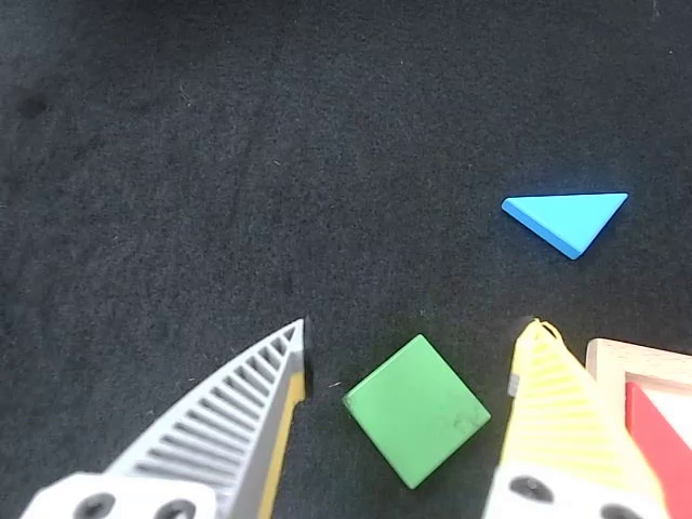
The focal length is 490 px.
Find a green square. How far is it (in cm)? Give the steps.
Location: (416, 409)
Edge pixels: (378, 367), (452, 454)
Apparent size = √((452 − 378)² + (454 − 367)²) = 114 px
Actual size ≈ 3.5 cm
Distance = focal length × actual size / apparent size = 490 × 3.5 / 114 = 15.0 cm
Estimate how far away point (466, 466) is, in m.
0.162
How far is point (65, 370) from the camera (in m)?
0.176
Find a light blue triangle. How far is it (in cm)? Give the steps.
Location: (568, 216)
Edge pixels: (564, 195), (566, 257)
Apparent size = √((566 − 564)² + (257 − 195)²) = 62 px
Actual size ≈ 2.4 cm
Distance = focal length × actual size / apparent size = 490 × 2.4 / 62 = 19.0 cm
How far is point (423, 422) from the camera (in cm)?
15.9
